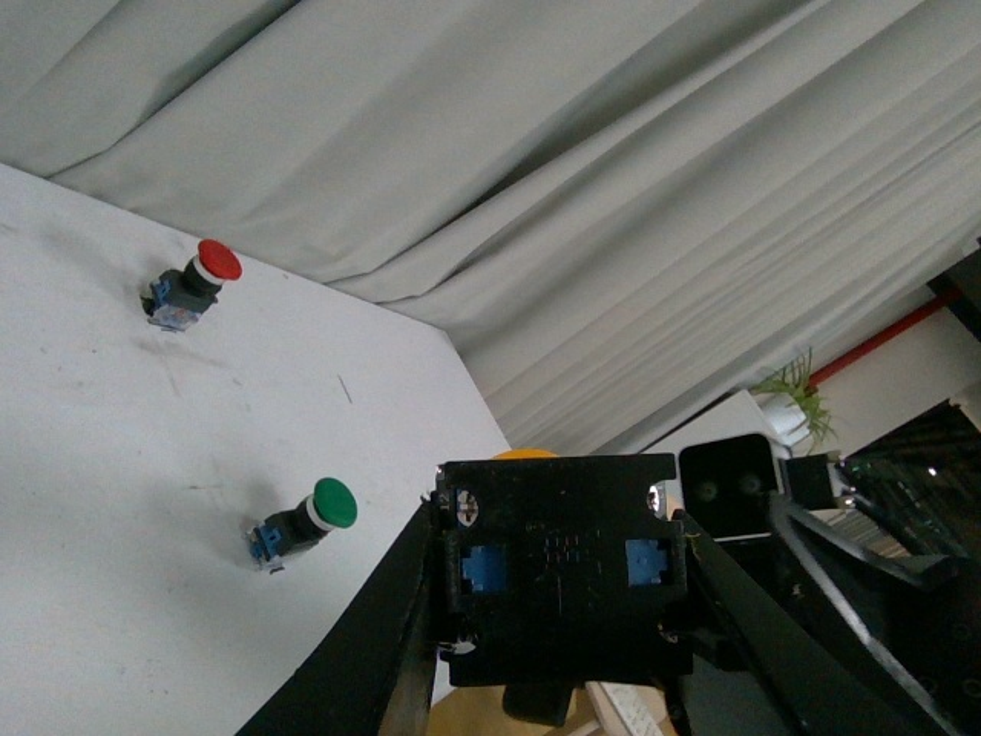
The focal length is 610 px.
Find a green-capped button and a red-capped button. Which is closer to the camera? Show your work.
Green-capped button: at (334, 505), depth ≈ 43.0 cm
Red-capped button: at (216, 256), depth ≈ 47.4 cm
Comparison: 43.0 < 47.4
Answer: green-capped button
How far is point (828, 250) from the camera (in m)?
1.342
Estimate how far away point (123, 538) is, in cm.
35.7
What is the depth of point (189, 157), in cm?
49.4
